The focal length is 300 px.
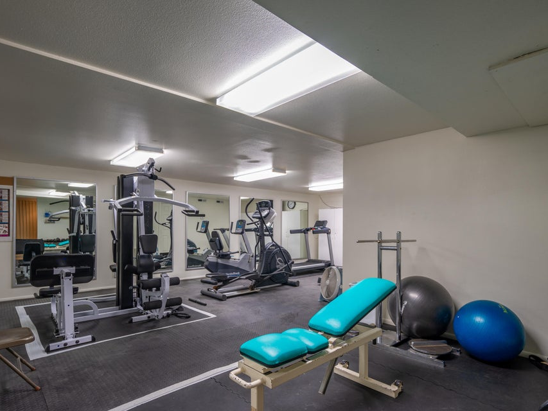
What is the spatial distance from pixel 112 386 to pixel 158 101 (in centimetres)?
221

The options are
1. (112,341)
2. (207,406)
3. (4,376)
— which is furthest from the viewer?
(112,341)

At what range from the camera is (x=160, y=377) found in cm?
236

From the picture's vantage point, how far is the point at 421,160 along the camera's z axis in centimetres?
335

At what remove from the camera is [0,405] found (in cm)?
199

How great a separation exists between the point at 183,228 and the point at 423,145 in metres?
5.03

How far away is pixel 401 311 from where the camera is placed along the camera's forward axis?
9.70 feet

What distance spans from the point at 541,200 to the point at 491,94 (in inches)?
49.4

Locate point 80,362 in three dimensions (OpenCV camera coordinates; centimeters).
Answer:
(-171, 139, 264)

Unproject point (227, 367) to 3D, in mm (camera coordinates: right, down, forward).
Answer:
(-391, 1368, 2534)

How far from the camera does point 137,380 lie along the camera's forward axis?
7.62 ft

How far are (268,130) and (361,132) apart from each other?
3.34 feet

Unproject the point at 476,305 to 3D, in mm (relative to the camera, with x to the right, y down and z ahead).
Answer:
(1769, 874, 2647)

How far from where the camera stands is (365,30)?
1.38 metres

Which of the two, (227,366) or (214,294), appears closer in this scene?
(227,366)

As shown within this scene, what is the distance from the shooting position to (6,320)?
3.76 metres

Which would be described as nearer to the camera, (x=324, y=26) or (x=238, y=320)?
(x=324, y=26)

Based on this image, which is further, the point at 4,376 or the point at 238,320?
the point at 238,320

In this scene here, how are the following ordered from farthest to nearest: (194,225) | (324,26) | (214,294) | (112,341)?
(194,225) > (214,294) > (112,341) > (324,26)

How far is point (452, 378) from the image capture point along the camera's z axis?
236 cm

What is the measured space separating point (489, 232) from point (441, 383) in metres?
1.48

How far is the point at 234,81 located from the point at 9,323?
4032 mm

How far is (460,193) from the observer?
3076 millimetres
